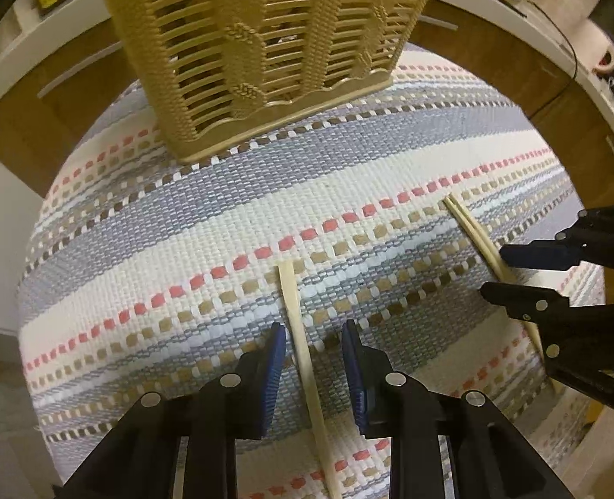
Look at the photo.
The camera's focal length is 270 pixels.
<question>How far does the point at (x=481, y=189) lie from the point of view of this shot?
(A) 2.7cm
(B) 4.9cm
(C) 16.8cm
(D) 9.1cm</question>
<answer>C</answer>
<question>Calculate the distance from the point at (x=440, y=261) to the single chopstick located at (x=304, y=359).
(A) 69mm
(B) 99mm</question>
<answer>B</answer>
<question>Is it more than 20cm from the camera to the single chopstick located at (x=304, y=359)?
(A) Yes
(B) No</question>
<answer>B</answer>
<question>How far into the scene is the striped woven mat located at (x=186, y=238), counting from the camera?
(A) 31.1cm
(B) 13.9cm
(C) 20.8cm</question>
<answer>B</answer>
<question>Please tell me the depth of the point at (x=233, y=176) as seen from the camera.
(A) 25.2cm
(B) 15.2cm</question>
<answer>B</answer>
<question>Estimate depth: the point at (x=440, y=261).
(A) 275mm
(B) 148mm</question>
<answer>B</answer>
